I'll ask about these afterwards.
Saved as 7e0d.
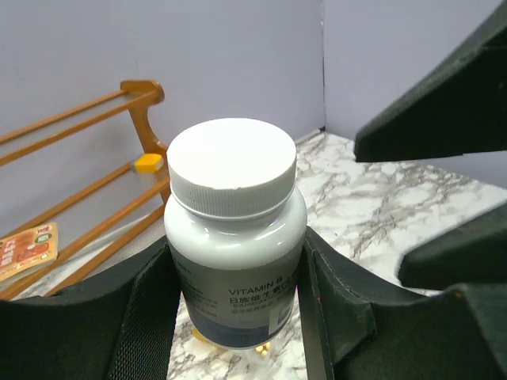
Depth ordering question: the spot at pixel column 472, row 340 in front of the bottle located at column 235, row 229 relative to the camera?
Yes.
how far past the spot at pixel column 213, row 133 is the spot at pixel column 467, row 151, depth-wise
Roughly 3.6 cm farther from the camera.
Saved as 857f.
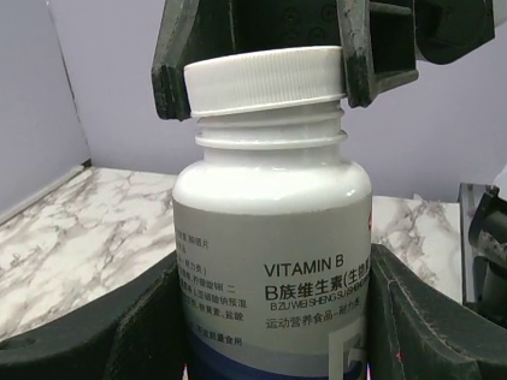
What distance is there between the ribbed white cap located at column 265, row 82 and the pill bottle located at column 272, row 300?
roughly 4.7 cm
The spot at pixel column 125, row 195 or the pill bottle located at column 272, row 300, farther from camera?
The spot at pixel column 125, row 195 is further away.
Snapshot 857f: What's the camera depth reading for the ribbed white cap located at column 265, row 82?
I'd estimate 9.9 cm.
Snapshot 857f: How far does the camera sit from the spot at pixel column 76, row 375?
Estimated at 6.9 cm.
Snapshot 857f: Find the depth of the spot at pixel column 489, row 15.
The spot at pixel column 489, row 15 sits about 28.3 cm away.
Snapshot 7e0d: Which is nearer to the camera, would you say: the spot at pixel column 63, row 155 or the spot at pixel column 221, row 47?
The spot at pixel column 63, row 155 is nearer the lens.
